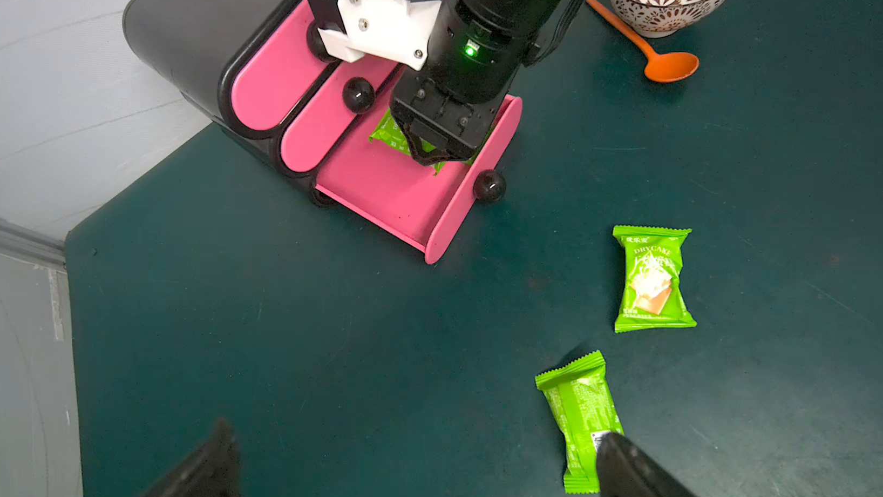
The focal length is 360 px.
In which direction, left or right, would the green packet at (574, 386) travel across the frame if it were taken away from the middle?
Right
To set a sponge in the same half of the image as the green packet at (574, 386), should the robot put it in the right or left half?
Right
